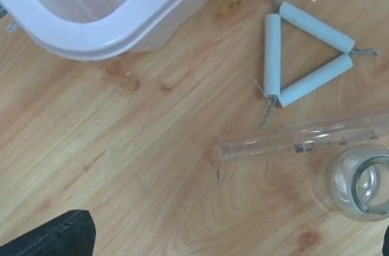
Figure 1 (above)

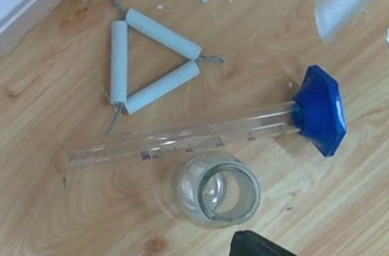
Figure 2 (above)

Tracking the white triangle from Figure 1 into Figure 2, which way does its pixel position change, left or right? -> Left.
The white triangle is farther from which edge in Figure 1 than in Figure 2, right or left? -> Left.
